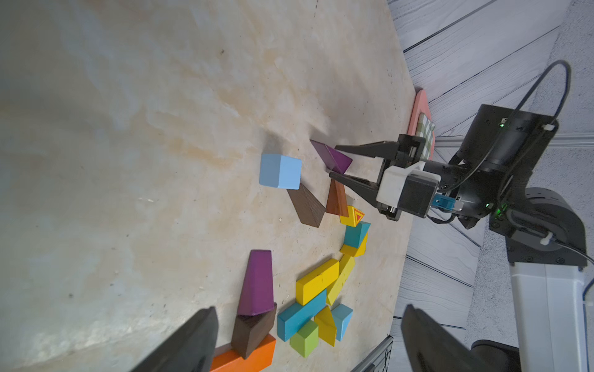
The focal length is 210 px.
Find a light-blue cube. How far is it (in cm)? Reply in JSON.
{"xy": [279, 167], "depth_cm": 19.8}
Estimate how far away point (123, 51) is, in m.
0.126
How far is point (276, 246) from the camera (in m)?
0.249
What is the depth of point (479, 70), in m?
0.512
